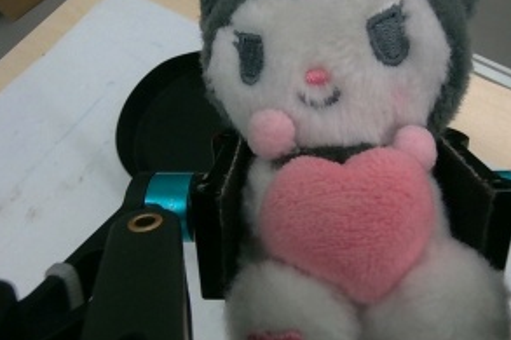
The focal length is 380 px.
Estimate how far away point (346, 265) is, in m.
0.065
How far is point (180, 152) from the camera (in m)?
0.363
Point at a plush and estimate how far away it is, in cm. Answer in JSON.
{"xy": [339, 7], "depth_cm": 7.5}
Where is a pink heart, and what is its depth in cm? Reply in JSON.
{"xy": [346, 220], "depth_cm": 6.6}
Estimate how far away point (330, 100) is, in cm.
7.6
